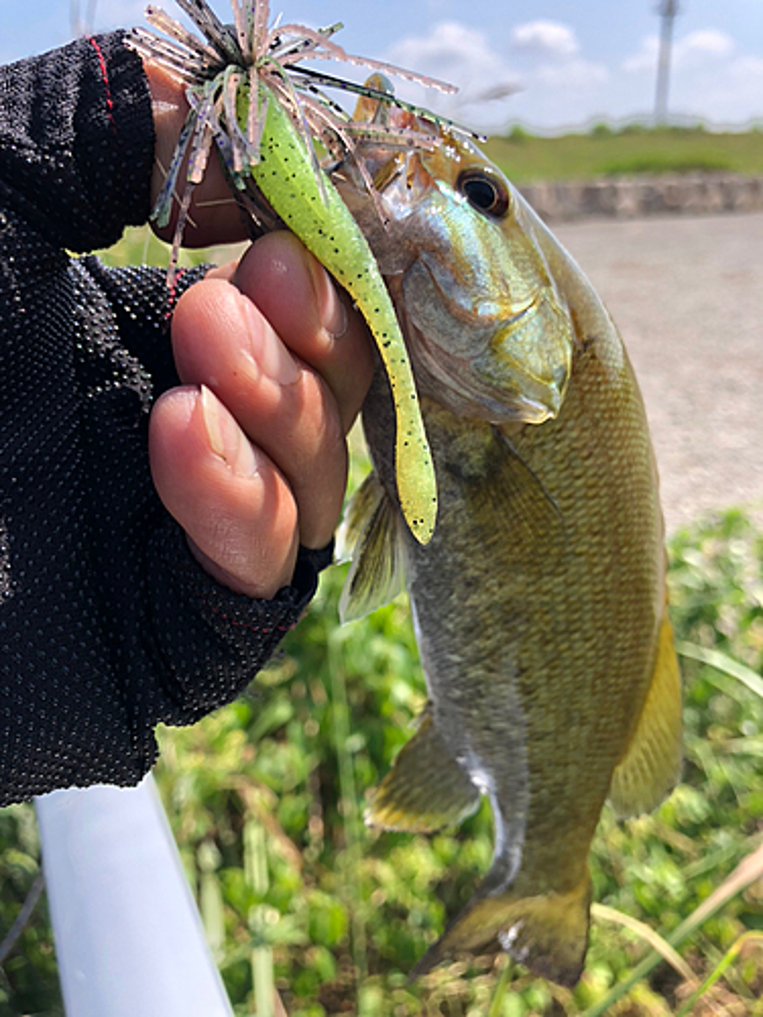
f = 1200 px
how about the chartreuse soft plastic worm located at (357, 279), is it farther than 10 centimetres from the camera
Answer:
yes
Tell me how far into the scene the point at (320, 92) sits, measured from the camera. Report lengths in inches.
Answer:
7.6
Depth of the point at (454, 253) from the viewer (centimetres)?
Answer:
20.7
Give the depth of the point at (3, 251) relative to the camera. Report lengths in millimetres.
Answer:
200
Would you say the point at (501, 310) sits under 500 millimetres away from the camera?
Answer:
yes
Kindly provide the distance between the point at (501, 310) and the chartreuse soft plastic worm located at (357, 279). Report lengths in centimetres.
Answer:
3.6
